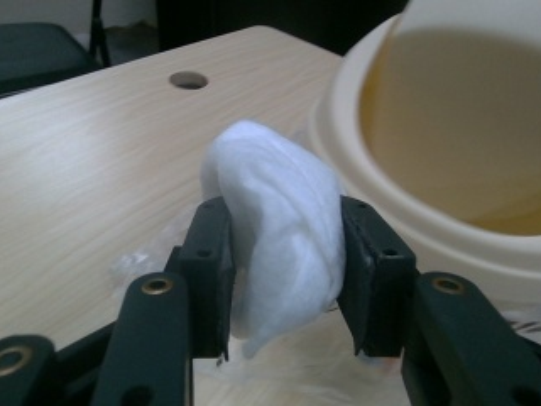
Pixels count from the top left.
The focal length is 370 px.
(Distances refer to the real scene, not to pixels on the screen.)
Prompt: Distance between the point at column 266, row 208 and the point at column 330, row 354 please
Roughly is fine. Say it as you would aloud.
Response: Eighteen centimetres.

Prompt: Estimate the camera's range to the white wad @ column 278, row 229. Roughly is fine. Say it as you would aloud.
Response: Nine centimetres.

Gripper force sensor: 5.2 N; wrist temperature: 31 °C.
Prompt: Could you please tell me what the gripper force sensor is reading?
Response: The gripper force sensor is reading 5.2 N.

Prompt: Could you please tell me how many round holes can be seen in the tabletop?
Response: There is one round hole visible in the tabletop.

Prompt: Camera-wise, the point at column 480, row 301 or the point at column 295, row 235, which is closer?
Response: The point at column 480, row 301.

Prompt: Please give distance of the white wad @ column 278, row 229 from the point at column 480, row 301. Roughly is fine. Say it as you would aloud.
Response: Four centimetres.

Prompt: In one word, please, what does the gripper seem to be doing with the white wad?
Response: Grasping

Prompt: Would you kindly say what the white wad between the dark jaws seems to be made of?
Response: It seems to be made of a soft, cloth-like or tissue-like material.

